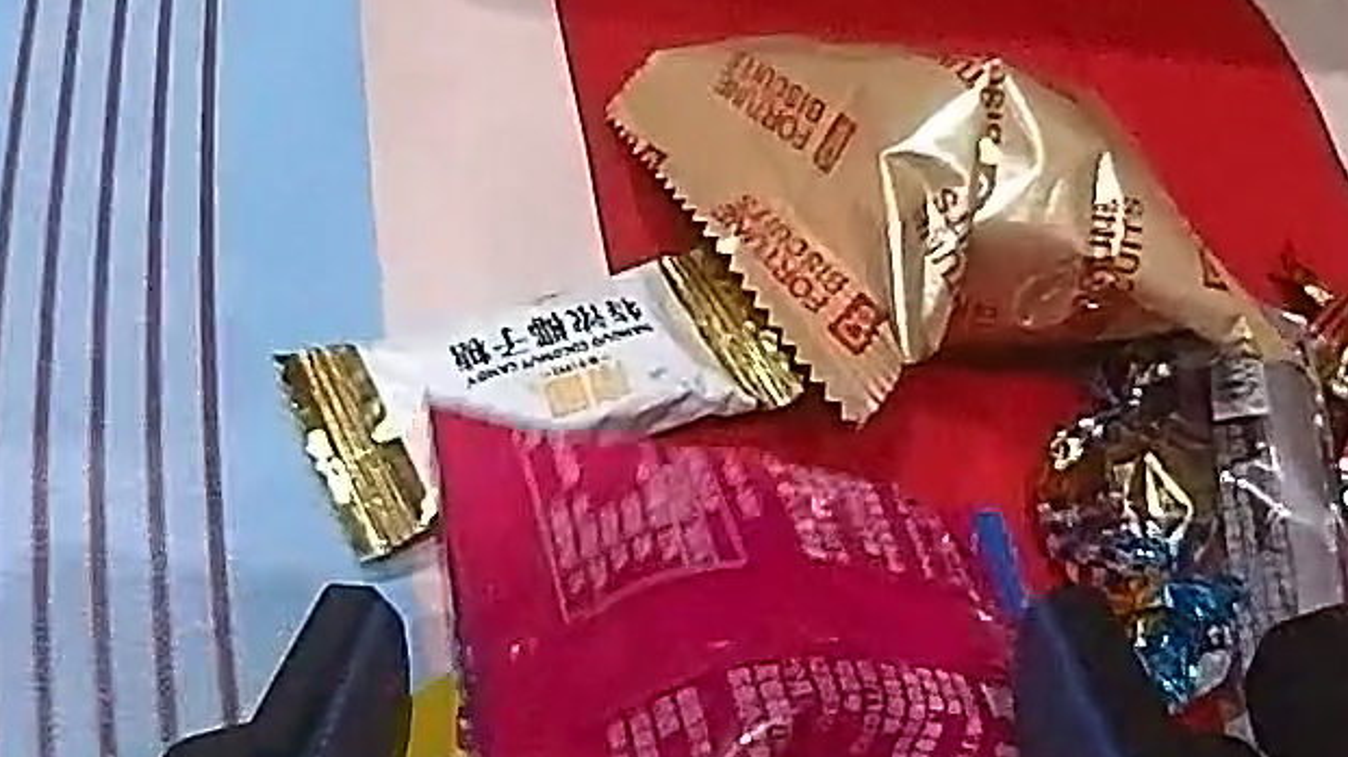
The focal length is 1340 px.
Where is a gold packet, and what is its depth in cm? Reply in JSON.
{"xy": [899, 202], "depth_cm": 15.3}
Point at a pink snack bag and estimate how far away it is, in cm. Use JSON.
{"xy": [706, 643], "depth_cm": 11.5}
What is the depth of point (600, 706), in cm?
11.3
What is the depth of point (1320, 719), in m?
0.13
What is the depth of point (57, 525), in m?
0.13
